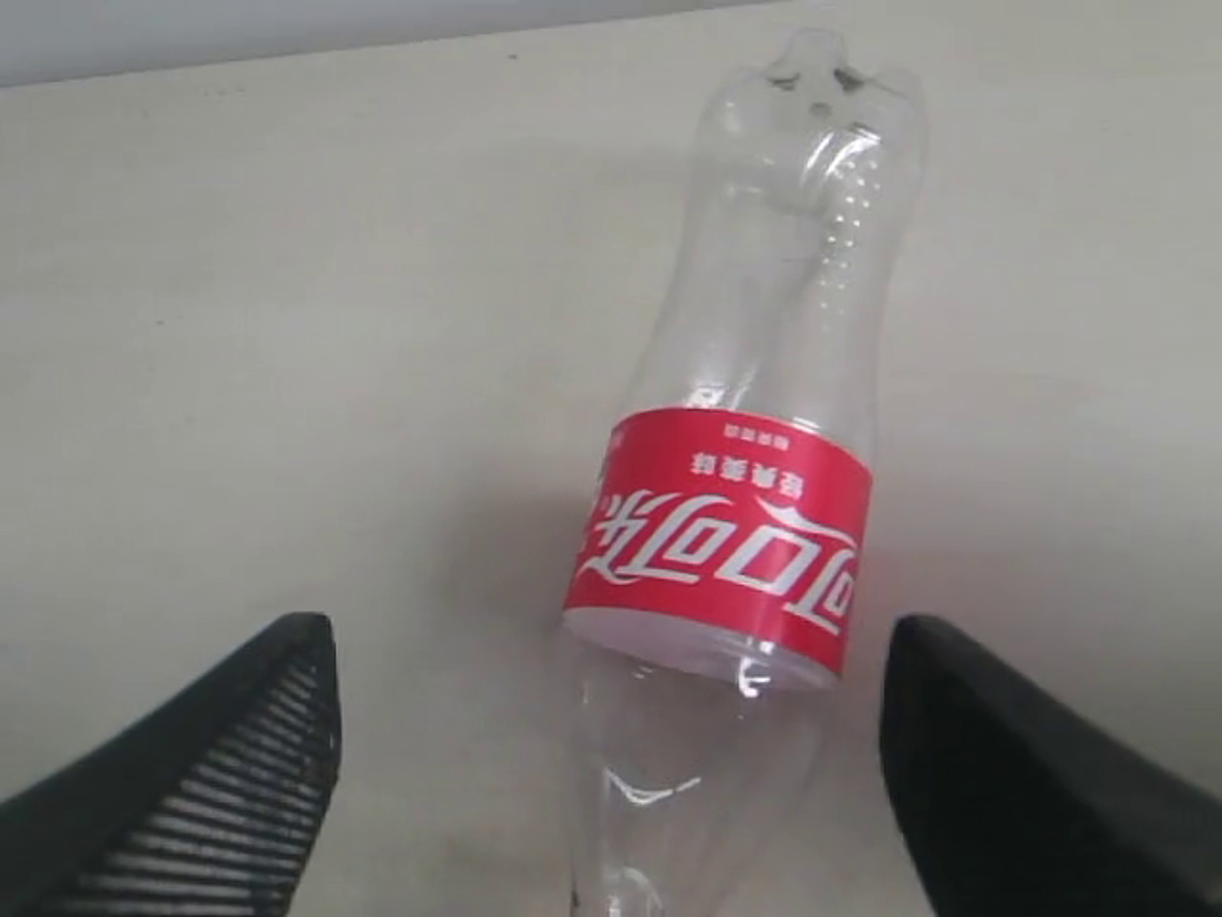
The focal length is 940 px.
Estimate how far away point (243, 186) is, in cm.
34.8
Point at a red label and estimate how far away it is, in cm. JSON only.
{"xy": [728, 520], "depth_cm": 19.2}
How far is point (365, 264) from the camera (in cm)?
32.1
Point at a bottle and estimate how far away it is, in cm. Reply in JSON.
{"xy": [711, 591], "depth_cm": 18.6}
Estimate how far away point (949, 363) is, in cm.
26.3
